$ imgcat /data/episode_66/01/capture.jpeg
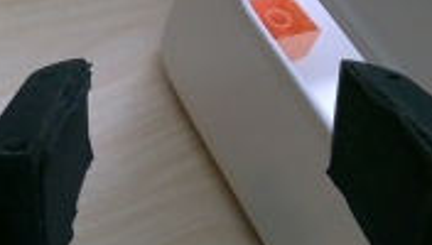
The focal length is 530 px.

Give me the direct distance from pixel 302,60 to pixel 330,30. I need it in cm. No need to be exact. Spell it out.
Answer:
Three centimetres.
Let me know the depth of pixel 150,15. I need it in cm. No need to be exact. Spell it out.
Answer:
Twenty-eight centimetres.
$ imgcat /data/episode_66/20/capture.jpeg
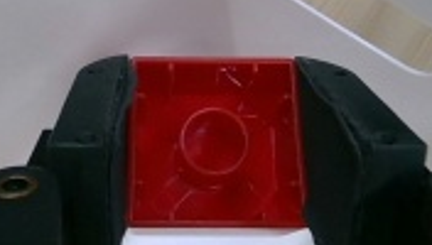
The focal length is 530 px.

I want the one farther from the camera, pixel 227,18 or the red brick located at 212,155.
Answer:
Pixel 227,18.
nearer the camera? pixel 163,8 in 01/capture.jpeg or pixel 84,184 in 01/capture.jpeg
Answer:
Pixel 84,184 in 01/capture.jpeg.
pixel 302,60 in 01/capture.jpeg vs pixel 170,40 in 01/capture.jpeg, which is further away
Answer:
Pixel 302,60 in 01/capture.jpeg.
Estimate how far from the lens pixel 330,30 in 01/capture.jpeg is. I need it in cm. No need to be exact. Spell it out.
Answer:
Thirty-one centimetres.
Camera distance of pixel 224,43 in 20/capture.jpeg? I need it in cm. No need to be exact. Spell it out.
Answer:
Twenty-seven centimetres.
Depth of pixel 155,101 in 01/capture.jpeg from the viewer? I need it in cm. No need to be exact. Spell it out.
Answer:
Twenty-five centimetres.
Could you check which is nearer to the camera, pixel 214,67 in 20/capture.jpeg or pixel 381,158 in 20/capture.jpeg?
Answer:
Pixel 381,158 in 20/capture.jpeg.
